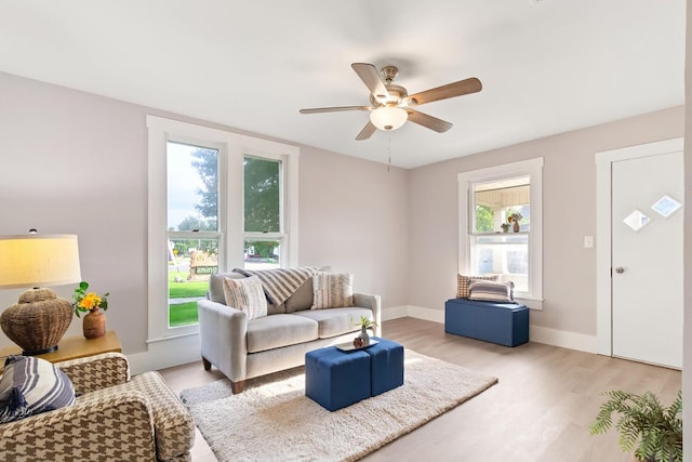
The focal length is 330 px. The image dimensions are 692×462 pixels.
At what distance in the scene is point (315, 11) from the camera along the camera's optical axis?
190 cm

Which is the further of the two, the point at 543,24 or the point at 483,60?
the point at 483,60

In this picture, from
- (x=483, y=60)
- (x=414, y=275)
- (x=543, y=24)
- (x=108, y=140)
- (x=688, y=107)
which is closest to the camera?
(x=688, y=107)

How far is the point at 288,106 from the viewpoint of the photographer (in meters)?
3.19

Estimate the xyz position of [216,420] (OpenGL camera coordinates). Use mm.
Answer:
(-868, -1271, -2238)

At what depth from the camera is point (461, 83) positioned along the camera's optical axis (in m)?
2.12

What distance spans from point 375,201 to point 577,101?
2858 mm

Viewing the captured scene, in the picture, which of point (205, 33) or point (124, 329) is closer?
point (205, 33)

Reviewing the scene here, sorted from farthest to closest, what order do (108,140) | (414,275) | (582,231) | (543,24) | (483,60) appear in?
(414,275) > (582,231) > (108,140) > (483,60) > (543,24)

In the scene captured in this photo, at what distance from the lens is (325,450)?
192 cm

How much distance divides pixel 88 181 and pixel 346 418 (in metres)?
2.90

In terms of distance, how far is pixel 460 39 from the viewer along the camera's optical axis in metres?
2.15

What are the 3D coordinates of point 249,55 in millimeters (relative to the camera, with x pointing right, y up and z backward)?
(-681, 1233, -2346)

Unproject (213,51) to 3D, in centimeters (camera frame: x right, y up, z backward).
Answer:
(-91, 124, -230)

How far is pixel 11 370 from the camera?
1.35 metres

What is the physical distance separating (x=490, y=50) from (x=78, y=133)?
11.0 feet

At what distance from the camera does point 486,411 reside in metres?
2.38

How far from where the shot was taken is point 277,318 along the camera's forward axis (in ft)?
10.1

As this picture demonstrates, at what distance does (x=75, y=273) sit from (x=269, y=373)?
172 cm

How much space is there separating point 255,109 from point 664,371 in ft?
15.2

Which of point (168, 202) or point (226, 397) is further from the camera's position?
point (168, 202)

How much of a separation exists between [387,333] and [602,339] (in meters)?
2.39

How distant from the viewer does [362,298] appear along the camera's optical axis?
12.1 ft
